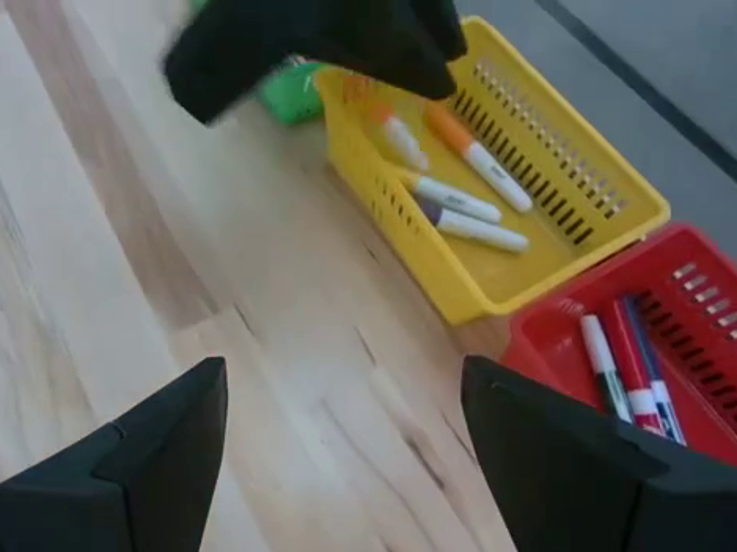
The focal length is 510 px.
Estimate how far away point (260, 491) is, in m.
0.227
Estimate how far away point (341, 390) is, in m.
0.249
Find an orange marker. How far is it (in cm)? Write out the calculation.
Location: (442, 120)
Edge pixels: (426, 106), (528, 209)
Size in pixels = sqrt((528 - 426)^2 + (209 - 106)^2) = 145 px
True size: about 9.1 cm
Depth = focal length * true size / size in pixels = 510 * 9.1 / 145 = 32.0 cm
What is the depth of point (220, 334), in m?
0.257
